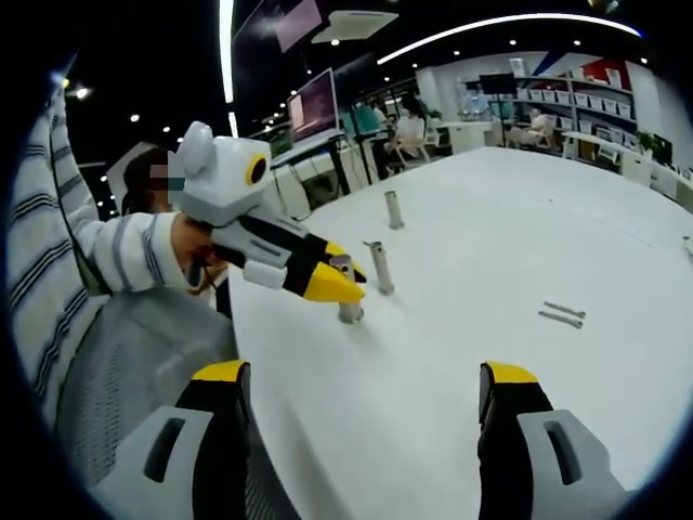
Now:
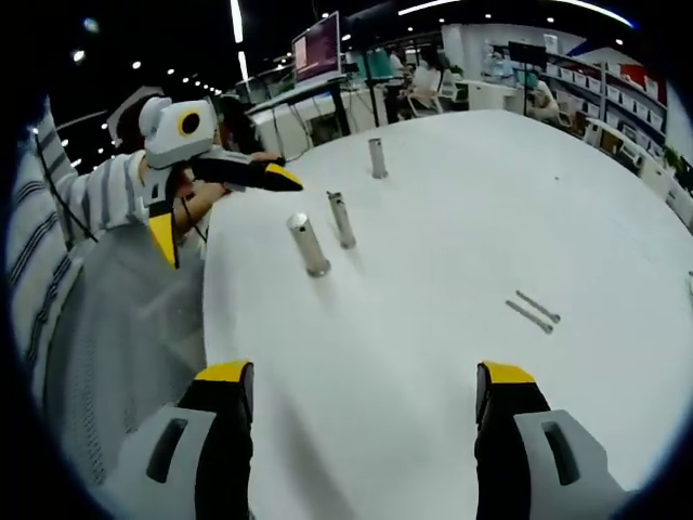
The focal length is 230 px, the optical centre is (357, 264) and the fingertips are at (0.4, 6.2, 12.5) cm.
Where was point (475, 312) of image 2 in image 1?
[514, 326]
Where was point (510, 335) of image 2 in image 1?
[547, 338]
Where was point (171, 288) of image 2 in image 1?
[191, 347]
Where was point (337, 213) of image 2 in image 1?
[377, 262]
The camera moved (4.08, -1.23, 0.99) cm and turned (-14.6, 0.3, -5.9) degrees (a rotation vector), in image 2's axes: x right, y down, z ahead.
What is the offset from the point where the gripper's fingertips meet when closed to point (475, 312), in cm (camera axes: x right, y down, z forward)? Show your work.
Same point in image 1: (514, 326)
Lens distortion: too large to triangulate
Depth: about 16.8 cm
Right of the camera: about 9.7 cm
Down from the camera: about 4.0 cm
From the fingertips = (right, down, depth) - fingertips = (9.7, 4.0, 16.8) - (0.4, 6.2, 12.5) = (9.3, -2.2, 4.3) cm
Would closing now pinch that exact spot? no
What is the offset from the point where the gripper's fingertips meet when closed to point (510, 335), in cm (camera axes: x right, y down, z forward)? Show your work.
Same point in image 1: (547, 338)
Lens distortion: too large to triangulate
Depth: about 14.7 cm
Right of the camera: about 12.1 cm
Down from the camera: about 5.6 cm
From the fingertips = (right, down, depth) - fingertips = (12.1, 5.6, 14.7) - (0.4, 6.2, 12.5) = (11.7, -0.6, 2.2) cm
Would closing now pinch that exact spot? no
